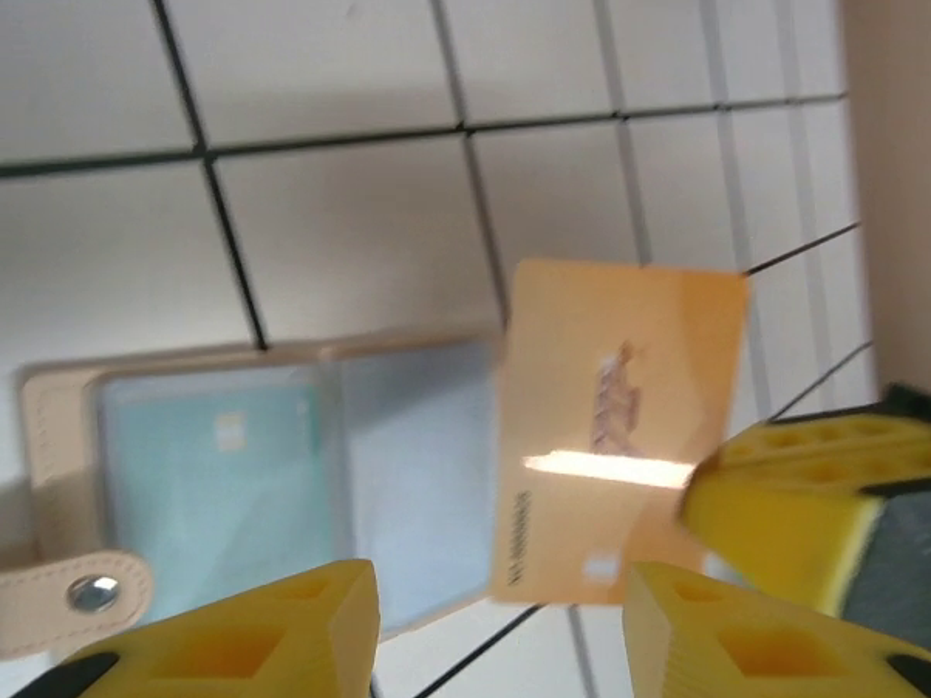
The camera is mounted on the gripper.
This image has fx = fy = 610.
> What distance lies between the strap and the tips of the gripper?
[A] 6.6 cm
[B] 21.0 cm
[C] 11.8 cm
[C] 11.8 cm
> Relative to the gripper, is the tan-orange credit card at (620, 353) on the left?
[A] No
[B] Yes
[A] No
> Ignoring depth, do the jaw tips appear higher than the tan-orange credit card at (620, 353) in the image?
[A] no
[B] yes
[A] no
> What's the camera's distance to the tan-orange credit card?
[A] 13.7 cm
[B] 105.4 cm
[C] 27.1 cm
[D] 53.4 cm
[A] 13.7 cm
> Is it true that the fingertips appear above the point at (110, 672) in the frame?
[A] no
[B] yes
[B] yes
